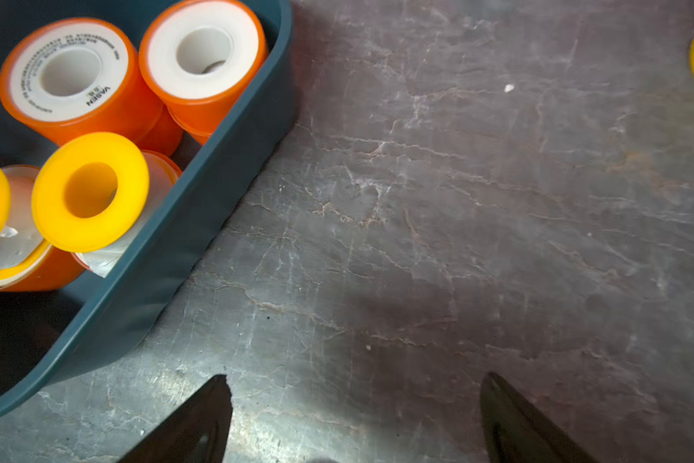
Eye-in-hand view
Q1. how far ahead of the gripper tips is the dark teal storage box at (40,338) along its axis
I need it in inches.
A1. Roughly 2.1 in.

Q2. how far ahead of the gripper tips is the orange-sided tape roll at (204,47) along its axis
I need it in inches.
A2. Roughly 5.0 in.

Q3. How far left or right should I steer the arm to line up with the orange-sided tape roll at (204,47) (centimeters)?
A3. Roughly 8.9 cm to the left.

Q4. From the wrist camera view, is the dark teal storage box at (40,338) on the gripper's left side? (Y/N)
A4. Y

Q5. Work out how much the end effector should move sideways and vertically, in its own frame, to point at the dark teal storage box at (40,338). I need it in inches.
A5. It's 7.2 in to the left and 1.3 in down in the gripper's frame.

